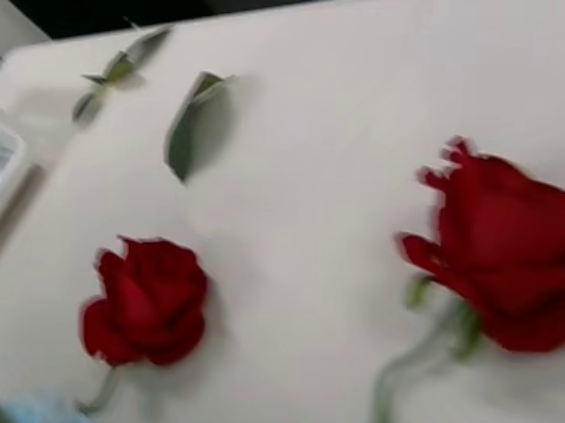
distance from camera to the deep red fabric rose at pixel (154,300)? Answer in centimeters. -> Roughly 36.6 centimeters
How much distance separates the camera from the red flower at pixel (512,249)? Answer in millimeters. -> Roughly 238 millimeters
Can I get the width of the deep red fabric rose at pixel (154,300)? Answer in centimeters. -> Roughly 7.7 centimeters
